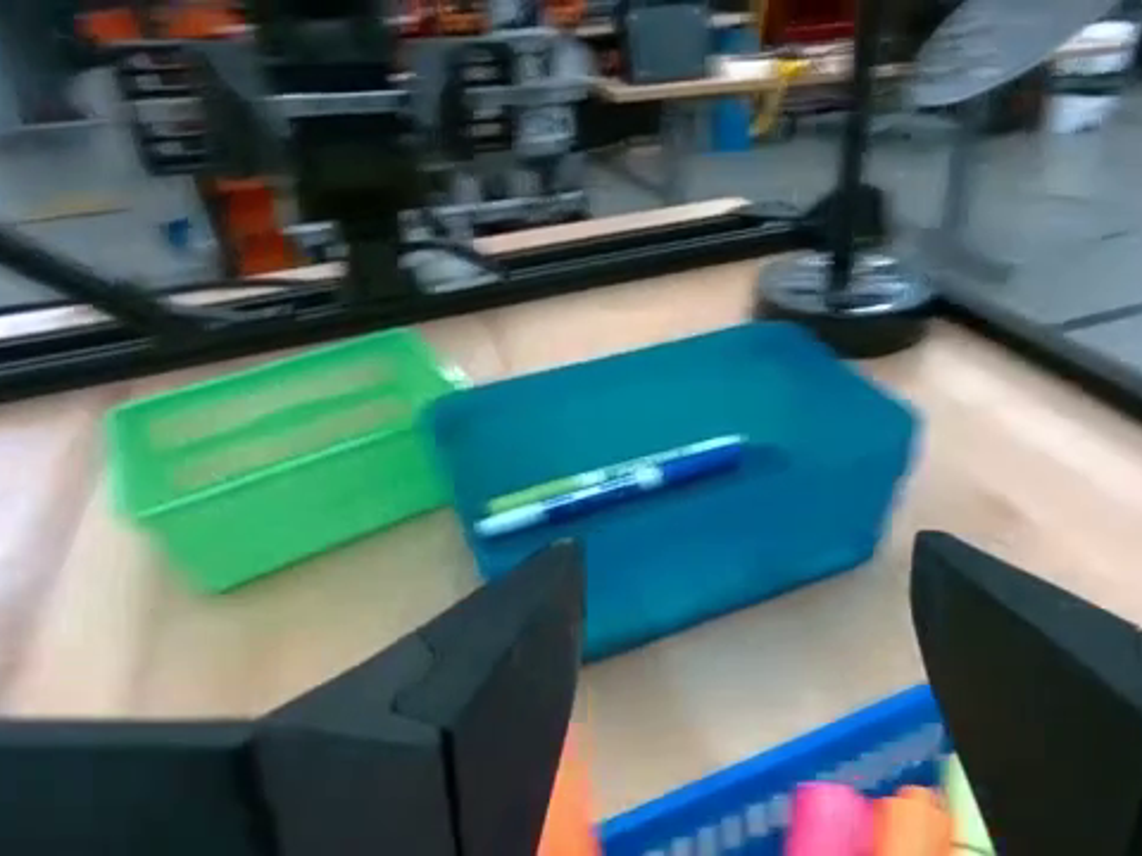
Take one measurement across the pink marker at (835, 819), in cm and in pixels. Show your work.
Actual size ≈ 2.0 cm
Edge pixels: (791, 819), (871, 819)
Apparent size = 871 - 791 = 80 px
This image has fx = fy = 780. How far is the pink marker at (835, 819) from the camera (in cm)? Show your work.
Distance from the camera = focal length × actual size / apparent size = 780 × 2.0 / 80 = 19.5 cm
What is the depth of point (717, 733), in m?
0.266
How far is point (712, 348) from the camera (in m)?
0.383
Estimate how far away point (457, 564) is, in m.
0.345
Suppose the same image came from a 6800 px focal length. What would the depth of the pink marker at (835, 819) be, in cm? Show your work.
Distance from the camera = focal length × actual size / apparent size = 6800 × 2.0 / 80 = 170.0 cm
